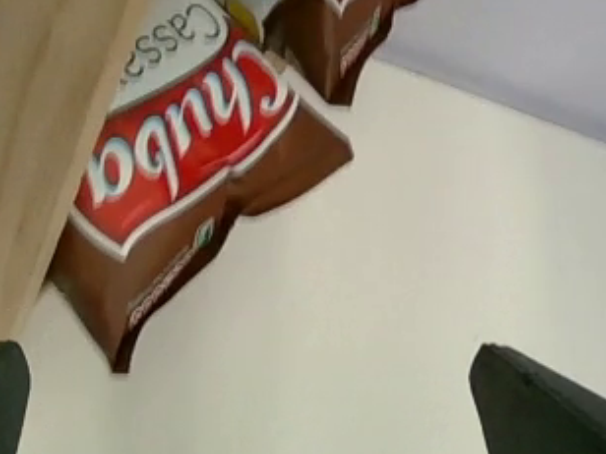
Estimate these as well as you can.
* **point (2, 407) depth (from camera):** 12.8cm
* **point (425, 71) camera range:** 86.3cm
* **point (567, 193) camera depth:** 87.2cm
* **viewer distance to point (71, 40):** 18.8cm
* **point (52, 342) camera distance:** 54.7cm
